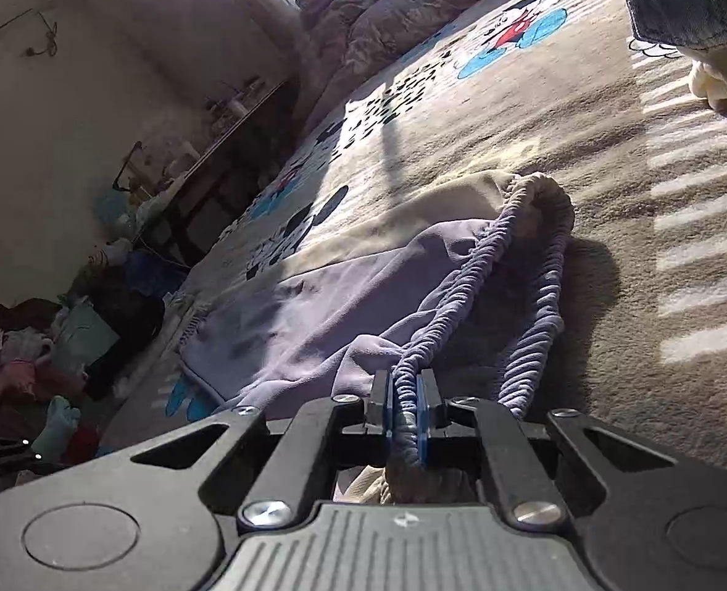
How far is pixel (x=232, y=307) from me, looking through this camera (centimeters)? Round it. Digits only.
53

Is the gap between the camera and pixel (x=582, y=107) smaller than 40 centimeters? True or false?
true

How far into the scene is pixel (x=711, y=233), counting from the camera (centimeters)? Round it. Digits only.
14

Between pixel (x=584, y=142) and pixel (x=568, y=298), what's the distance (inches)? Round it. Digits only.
5

